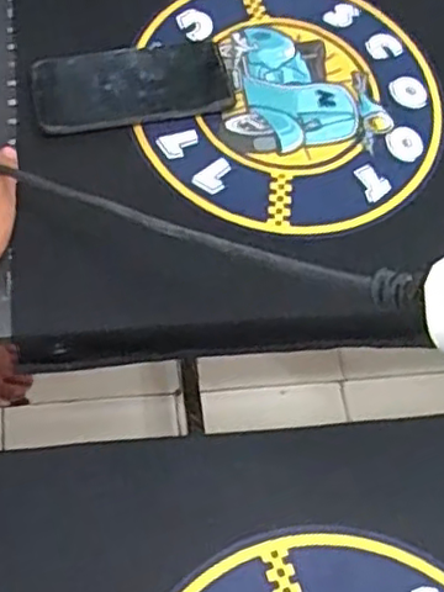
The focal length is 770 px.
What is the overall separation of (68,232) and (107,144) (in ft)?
0.303

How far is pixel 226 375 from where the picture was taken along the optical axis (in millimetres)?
1310

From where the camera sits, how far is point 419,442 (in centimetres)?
53.1

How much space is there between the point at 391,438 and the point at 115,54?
373 mm

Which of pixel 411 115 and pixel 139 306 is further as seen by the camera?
pixel 411 115

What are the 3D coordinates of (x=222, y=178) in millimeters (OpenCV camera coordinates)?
(0, -94, 601)

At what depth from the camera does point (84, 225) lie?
0.555 meters

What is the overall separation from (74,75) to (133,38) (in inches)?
2.45

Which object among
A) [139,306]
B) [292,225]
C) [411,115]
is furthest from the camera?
[411,115]

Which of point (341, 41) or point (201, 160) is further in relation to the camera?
point (341, 41)

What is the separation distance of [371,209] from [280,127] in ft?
0.329

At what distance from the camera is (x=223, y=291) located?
0.538 m

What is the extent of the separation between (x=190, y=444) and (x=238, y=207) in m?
0.186

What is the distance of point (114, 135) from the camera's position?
604 mm

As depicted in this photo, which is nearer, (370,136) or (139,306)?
(139,306)

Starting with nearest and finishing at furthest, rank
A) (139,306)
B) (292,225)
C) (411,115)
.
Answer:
(139,306) < (292,225) < (411,115)

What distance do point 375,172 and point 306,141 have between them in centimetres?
6.0

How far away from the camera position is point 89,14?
647mm

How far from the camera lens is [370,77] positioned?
66.1 cm

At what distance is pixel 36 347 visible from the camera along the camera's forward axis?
54.1 cm

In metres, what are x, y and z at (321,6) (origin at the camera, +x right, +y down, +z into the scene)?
(0.089, -0.261, 0.683)

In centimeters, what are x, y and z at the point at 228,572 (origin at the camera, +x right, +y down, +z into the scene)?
(0.3, 16.7, 48.3)

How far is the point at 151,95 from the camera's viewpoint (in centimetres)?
61.2
